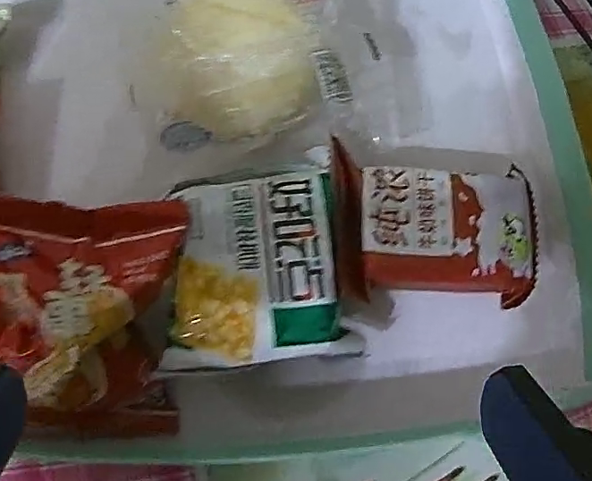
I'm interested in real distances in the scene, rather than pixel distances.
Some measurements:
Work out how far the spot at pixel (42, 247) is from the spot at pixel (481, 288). Around 0.141 meters
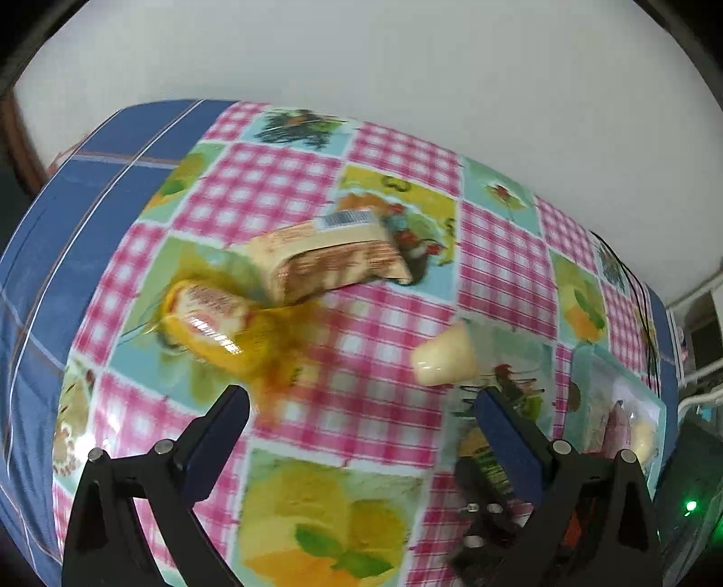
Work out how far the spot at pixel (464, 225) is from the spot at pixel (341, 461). Around 0.223 meters
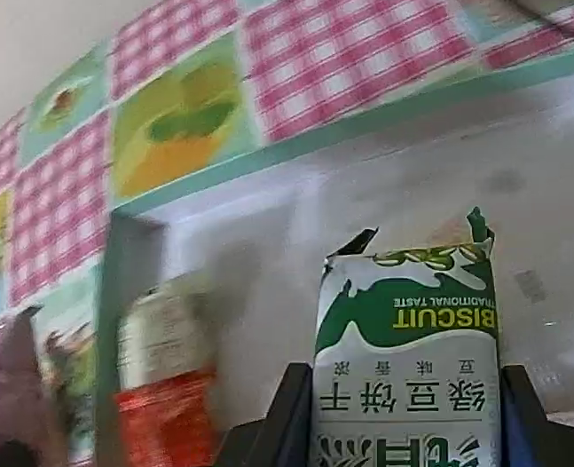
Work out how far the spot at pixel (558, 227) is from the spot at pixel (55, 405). Around 0.308 meters
